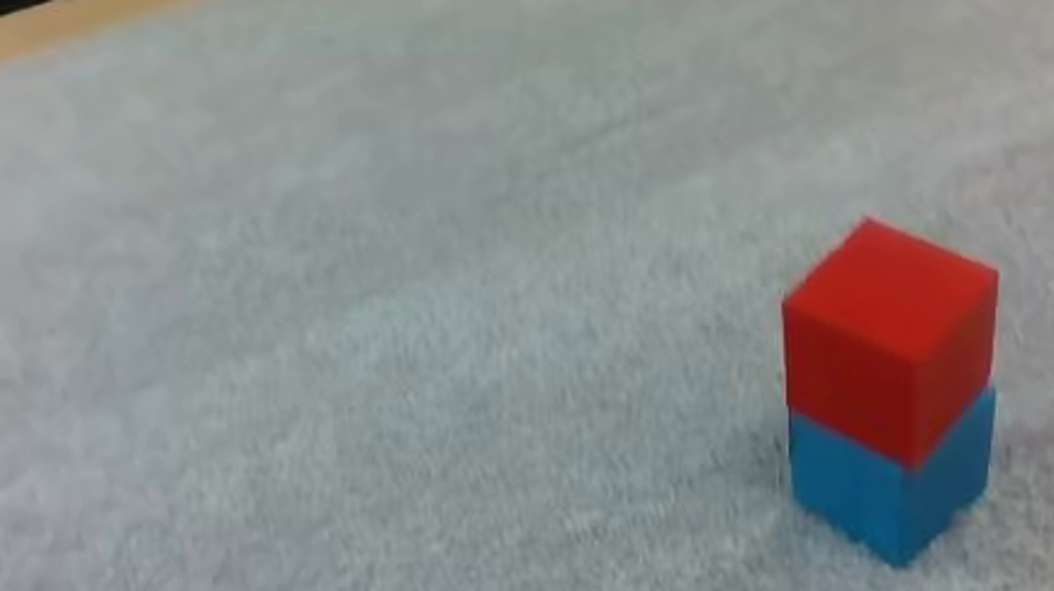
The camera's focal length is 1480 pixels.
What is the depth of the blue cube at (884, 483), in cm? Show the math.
Physical span ≈ 5.3 cm
Edges: (795, 495), (986, 471)
Span in pixels = √((986 - 795)² + (495 - 471)²) = 193 px
Distance = focal length · physical span / span in pixels = 1480 · 5.3 / 193 = 40.6 cm
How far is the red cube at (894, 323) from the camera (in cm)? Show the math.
Physical span ≈ 5.3 cm
Edges: (842, 432), (933, 244)
Span in pixels = √((933 - 842)² + (432 - 244)²) = 209 px
Distance = focal length · physical span / span in pixels = 1480 · 5.3 / 209 = 37.5 cm
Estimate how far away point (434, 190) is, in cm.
54.6
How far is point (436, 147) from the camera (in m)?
0.566
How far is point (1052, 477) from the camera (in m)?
0.420
